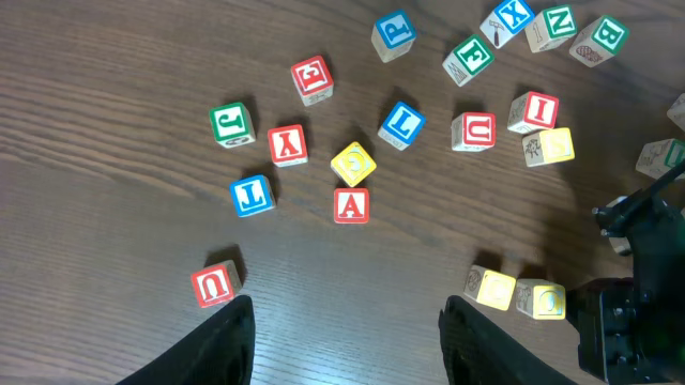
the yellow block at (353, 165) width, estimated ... 0.03 m.
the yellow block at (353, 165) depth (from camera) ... 0.31 m.
